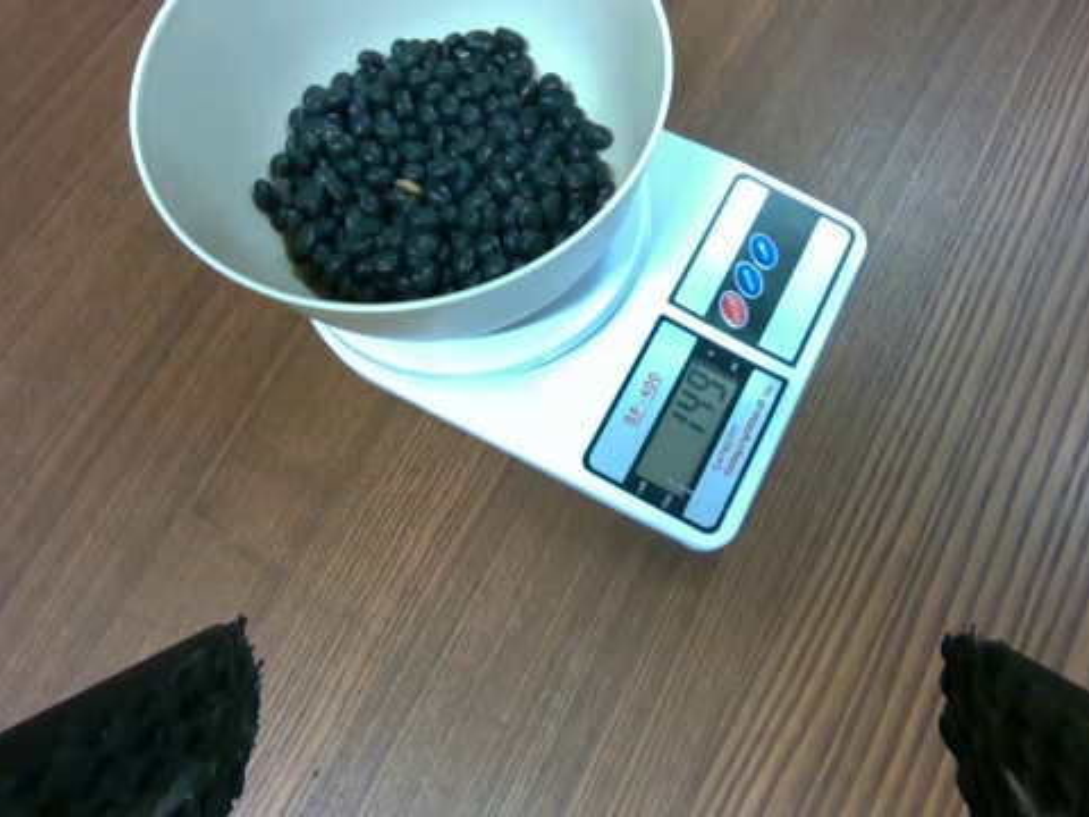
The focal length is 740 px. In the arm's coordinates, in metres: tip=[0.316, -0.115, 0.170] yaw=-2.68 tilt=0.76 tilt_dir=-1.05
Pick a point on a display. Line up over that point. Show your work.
Display: at (708, 389)
Spot straight below the gripper: (640, 651)
Gap right in the picture ≈ 0.027 m
Gap up in the picture ≈ 0.096 m
Picture right, in the arm's axes = (cos(yaw), sin(yaw)) = (cos(-2.68), sin(-2.68)) = (-0.895, -0.445)
Picture up, in the arm's axes = (-sin(yaw), cos(yaw)) = (0.445, -0.895)
Move = gap right × picture right + gap up × picture up = 0.027 × (-0.895, -0.445) + 0.096 × (0.445, -0.895) = (0.019, -0.098) m
Target = tip + move = (0.316, -0.115) + (0.019, -0.098) = (0.335, -0.213) m
Distance to move = √(0.019² + (-0.098)²) = 0.100 m
Lined up before the move (within 0.02 m)? 0.100 ≥ 0.02, so no
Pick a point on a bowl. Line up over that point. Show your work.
Bowl: at (234, 53)
Spot straight below the gripper: (640, 651)
Gap right in the picture ≈ -0.142 m
Gap up in the picture ≈ 0.198 m
Picture right, in the arm's axes = (cos(yaw), sin(yaw)) = (cos(-2.68), sin(-2.68)) = (-0.895, -0.445)
Picture up, in the arm's axes = (-sin(yaw), cos(yaw)) = (0.445, -0.895)
Move = gap right × picture right + gap up × picture up = -0.142 × (-0.895, -0.445) + 0.198 × (0.445, -0.895) = (0.215, -0.114) m
Target = tip + move = (0.316, -0.115) + (0.215, -0.114) = (0.531, -0.229) m
Distance to move = √(0.215² + (-0.114)²) = 0.243 m
Lined up before the move (within 0.02 m)? 0.243 ≥ 0.02, so no
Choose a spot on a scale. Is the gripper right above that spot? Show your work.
Scale: at (631, 389)
Spot straight below the gripper: (640, 651)
Gap right in the picture ≈ -0.003 m
Gap up in the picture ≈ 0.094 m
Picture right, in the arm's axes = (cos(yaw), sin(yaw)) = (cos(-2.68), sin(-2.68)) = (-0.895, -0.445)
Picture up, in the arm's axes = (-sin(yaw), cos(yaw)) = (0.445, -0.895)
Move = gap right × picture right + gap up × picture up = -0.003 × (-0.895, -0.445) + 0.094 × (0.445, -0.895) = (0.045, -0.083) m
Target = tip + move = (0.316, -0.115) + (0.045, -0.083) = (0.361, -0.198) m
Distance to move = √(0.045² + (-0.083)²) = 0.094 m
Lined up (within 0.02 m)? 0.094 ≥ 0.02, so no
